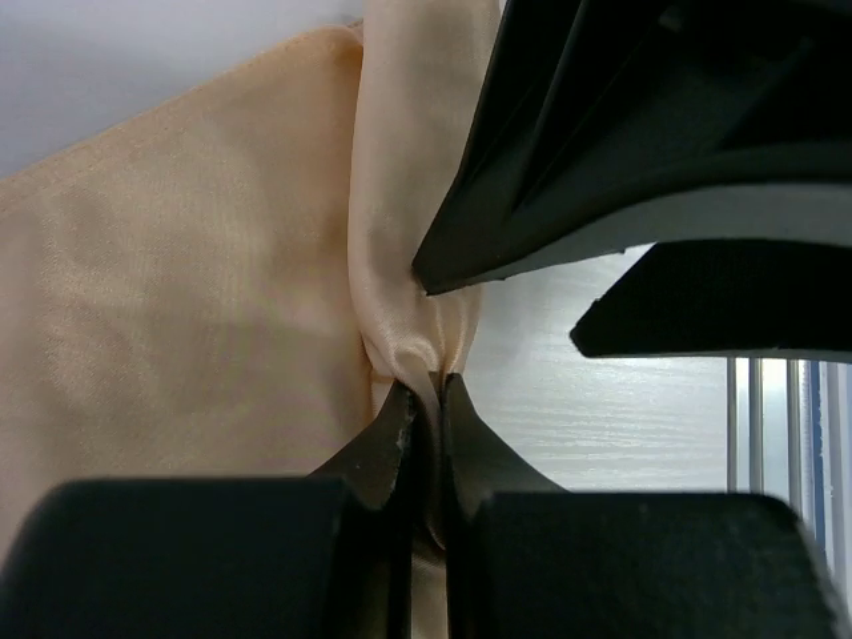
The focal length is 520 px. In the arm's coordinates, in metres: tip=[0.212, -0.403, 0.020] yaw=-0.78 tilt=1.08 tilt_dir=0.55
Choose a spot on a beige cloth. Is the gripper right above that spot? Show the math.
Beige cloth: at (205, 262)
Going straight down, the gripper lands at: (407, 388)
Gap right in the image ~ -0.060 m
Gap up in the image ~ 0.034 m
Image right, in the arm's axes = (cos(yaw), sin(yaw)) = (cos(-0.78), sin(-0.78)) = (0.711, -0.703)
Image up, in the arm's axes = (-sin(yaw), cos(yaw)) = (0.703, 0.711)
Move = gap right * image right + gap up * image up = -0.060 * (0.711, -0.703) + 0.034 * (0.703, 0.711) = (-0.019, 0.066) m
Target = tip + move = (0.212, -0.403) + (-0.019, 0.066) = (0.193, -0.337) m
Distance to move = sqrt((-0.019)**2 + 0.066**2) = 0.069 m
Lined up (within 0.02 m)? 0.069 >= 0.02, so no
